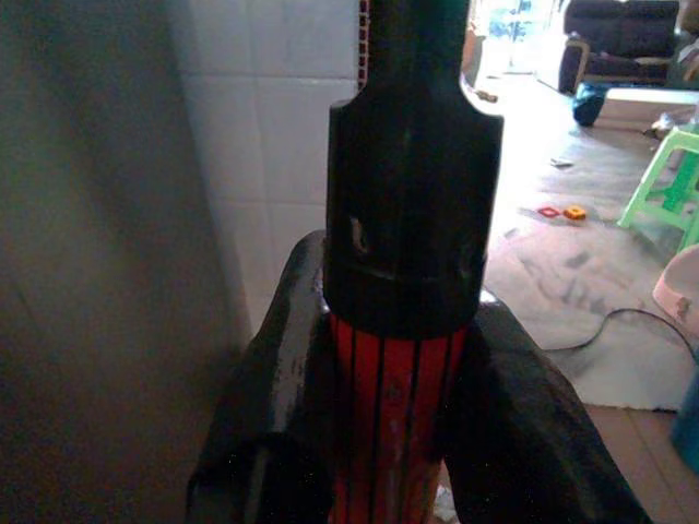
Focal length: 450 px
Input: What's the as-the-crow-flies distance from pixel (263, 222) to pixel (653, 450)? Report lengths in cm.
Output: ~94.6 cm.
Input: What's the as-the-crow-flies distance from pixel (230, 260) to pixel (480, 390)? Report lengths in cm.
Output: ~90.2 cm.
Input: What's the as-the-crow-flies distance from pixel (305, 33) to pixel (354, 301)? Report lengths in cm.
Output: ~74.9 cm.
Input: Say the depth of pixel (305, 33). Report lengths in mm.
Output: ~712 mm.
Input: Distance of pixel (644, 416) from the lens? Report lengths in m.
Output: ~1.006 m.
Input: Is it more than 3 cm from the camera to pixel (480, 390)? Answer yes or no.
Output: Yes.
